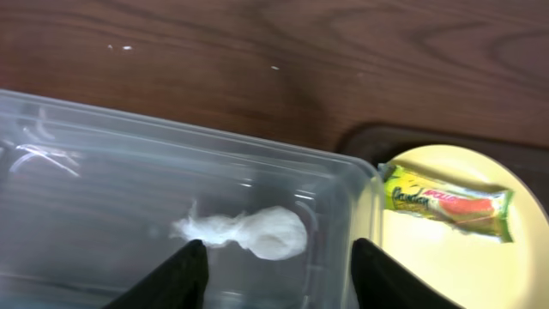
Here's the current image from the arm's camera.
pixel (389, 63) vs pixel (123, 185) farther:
pixel (389, 63)
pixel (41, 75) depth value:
11.3 inches
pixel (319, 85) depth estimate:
11.9 inches
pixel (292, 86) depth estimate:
11.9 inches
